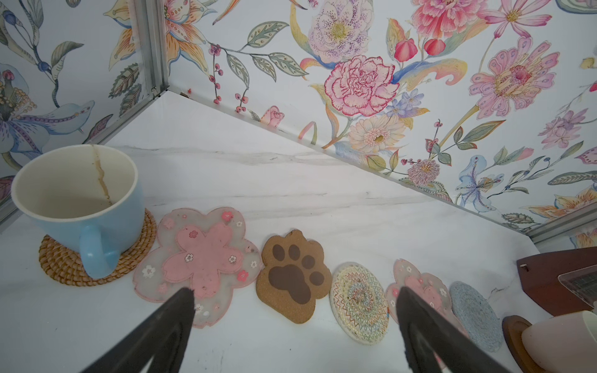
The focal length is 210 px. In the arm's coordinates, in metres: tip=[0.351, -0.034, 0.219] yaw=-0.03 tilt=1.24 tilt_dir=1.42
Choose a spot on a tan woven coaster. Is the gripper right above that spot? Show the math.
Tan woven coaster: at (61, 268)
Spot straight below the gripper: (231, 356)
Offset right in the picture ≈ -0.197 m
Offset up in the picture ≈ 0.066 m
Picture right, in the arm's axes = (cos(yaw), sin(yaw)) = (cos(-0.03), sin(-0.03)) = (1.000, -0.030)
Picture up, in the arm's axes = (-sin(yaw), cos(yaw)) = (0.030, 1.000)
Move = offset right · picture right + offset up · picture up = -0.197 · (1.000, -0.030) + 0.066 · (0.030, 1.000) = (-0.195, 0.072) m
Goal = tip + move = (0.351, -0.034) + (-0.195, 0.072) = (0.156, 0.038) m
Distance to move = √((-0.195)² + 0.072²) = 0.208 m
Lined up (within 0.02 m)? 0.208 ≥ 0.02, so no
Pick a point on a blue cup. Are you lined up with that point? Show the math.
Blue cup: at (77, 200)
Spot straight below the gripper: (231, 356)
Offset right in the picture ≈ -0.200 m
Offset up in the picture ≈ 0.120 m
Picture right, in the arm's axes = (cos(yaw), sin(yaw)) = (cos(-0.03), sin(-0.03)) = (1.000, -0.030)
Picture up, in the arm's axes = (-sin(yaw), cos(yaw)) = (0.030, 1.000)
Move = offset right · picture right + offset up · picture up = -0.200 · (1.000, -0.030) + 0.120 · (0.030, 1.000) = (-0.196, 0.126) m
Goal = tip + move = (0.351, -0.034) + (-0.196, 0.126) = (0.155, 0.092) m
Distance to move = √((-0.196)² + 0.126²) = 0.233 m
Lined up (within 0.02 m)? 0.233 ≥ 0.02, so no
